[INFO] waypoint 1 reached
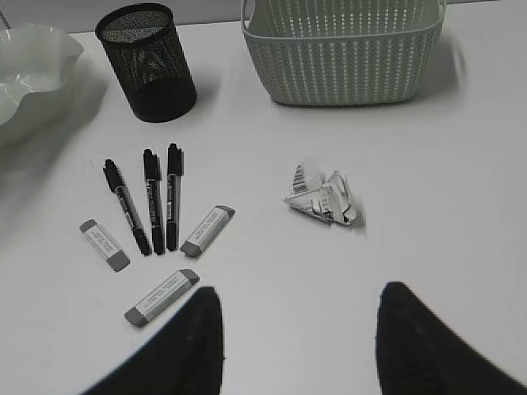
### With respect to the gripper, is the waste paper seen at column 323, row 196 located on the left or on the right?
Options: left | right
right

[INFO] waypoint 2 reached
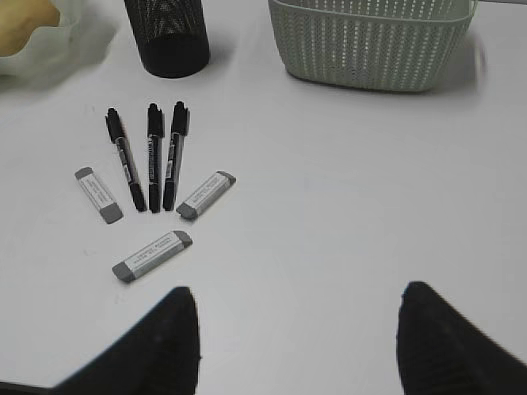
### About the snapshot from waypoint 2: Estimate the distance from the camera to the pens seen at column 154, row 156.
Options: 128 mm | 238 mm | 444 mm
444 mm

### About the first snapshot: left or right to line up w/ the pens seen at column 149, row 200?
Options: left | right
left

